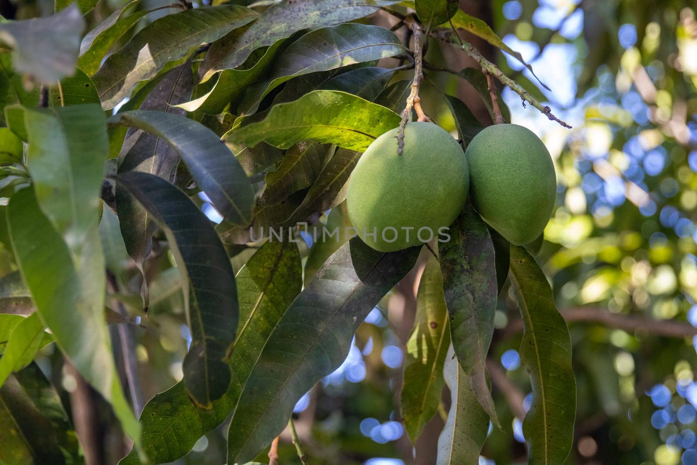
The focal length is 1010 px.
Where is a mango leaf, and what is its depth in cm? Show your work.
Pixel: (69, 294)
Endpoints: (19, 191), (136, 442)
Apparent size = √((136 − 19)² + (442 − 191)²) = 277 px
Real size ≈ 15.0 cm
Depth = focal length × real size / apparent size = 1010 × 15.0 / 277 = 54.7 cm
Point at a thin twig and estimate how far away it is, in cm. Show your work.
Pixel: (414, 87)
Endpoints: (400, 154), (419, 24)
Apparent size = √((419 − 400)² + (154 − 24)²) = 131 px
Real size ≈ 9.1 cm
Depth = focal length × real size / apparent size = 1010 × 9.1 / 131 = 70.2 cm
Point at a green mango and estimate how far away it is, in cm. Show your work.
Pixel: (407, 188)
Endpoints: (363, 241), (451, 135)
Apparent size = √((451 − 363)² + (241 − 135)²) = 138 px
Real size ≈ 8.9 cm
Depth = focal length × real size / apparent size = 1010 × 8.9 / 138 = 65.1 cm
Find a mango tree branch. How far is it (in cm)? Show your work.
Pixel: (495, 72)
Endpoints: (437, 29), (570, 128)
Apparent size = √((570 − 437)² + (128 − 29)²) = 166 px
Real size ≈ 11.9 cm
Depth = focal length × real size / apparent size = 1010 × 11.9 / 166 = 72.4 cm
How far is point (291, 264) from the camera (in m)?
0.810
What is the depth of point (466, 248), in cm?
68.8
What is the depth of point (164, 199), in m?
0.644
